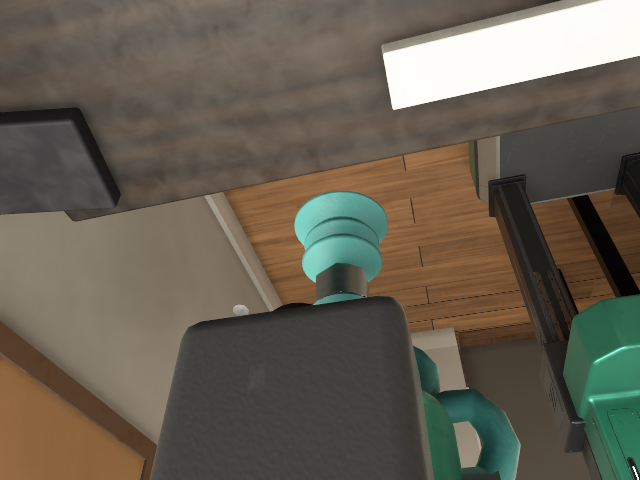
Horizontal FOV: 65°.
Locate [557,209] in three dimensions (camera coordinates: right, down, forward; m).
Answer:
(0.865, -0.111, 1.843)

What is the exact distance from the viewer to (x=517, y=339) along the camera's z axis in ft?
8.094

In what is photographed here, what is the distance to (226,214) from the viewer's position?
5.836 feet

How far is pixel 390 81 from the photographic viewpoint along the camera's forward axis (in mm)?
623

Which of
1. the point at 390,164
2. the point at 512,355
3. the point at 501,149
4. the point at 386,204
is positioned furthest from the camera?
the point at 512,355

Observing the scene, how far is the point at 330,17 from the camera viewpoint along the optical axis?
59.4 centimetres

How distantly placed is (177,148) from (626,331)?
0.720 m

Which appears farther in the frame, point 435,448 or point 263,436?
point 435,448

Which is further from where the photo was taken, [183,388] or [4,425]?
[4,425]

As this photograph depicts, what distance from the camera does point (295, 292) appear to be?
2206 millimetres

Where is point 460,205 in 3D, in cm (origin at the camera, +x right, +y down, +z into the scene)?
(50.8, -12.5, 182.9)

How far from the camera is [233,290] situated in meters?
1.773

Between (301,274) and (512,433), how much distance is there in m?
2.034

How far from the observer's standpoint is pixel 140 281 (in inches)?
47.28

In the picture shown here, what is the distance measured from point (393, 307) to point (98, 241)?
1.112 meters

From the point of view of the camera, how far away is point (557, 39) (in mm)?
584

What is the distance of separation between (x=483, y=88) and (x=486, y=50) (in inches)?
1.97

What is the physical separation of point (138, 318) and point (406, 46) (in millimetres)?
874

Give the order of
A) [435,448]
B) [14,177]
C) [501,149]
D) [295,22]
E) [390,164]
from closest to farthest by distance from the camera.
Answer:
[435,448] → [295,22] → [14,177] → [501,149] → [390,164]

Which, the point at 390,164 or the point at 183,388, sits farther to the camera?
the point at 390,164

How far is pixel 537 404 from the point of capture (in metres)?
2.250

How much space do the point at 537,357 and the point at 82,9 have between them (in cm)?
237.6

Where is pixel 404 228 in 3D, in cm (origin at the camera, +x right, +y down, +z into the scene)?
(32.0, -4.4, 191.6)
